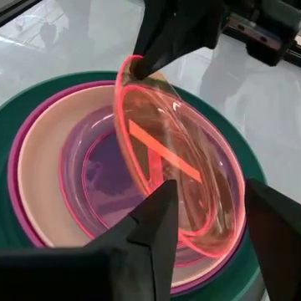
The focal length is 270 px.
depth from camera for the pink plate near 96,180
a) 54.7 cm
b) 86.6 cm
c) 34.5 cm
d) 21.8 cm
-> d)
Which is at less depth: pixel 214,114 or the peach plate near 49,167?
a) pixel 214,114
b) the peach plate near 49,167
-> b)
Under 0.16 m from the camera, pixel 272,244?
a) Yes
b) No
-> a)
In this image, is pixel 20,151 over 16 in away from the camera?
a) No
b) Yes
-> a)
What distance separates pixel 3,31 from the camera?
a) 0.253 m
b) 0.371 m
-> b)
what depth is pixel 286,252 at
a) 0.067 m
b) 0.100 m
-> a)
